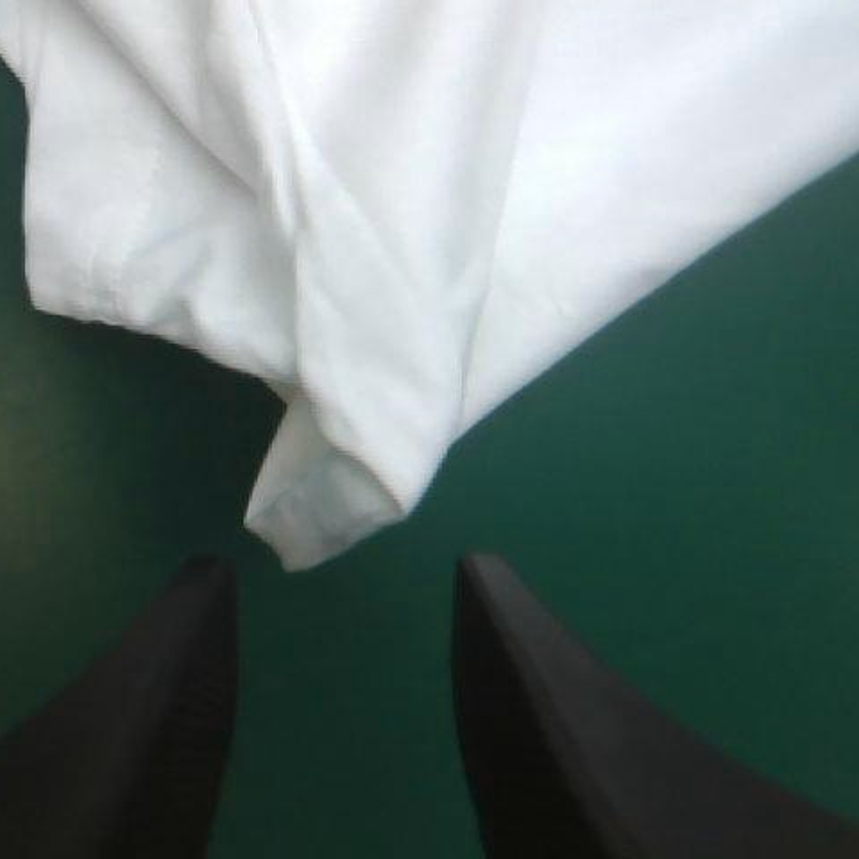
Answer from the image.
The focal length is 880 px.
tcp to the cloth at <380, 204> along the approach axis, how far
38 millimeters
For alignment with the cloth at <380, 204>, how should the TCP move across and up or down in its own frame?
4 millimeters to the right, 49 millimeters up
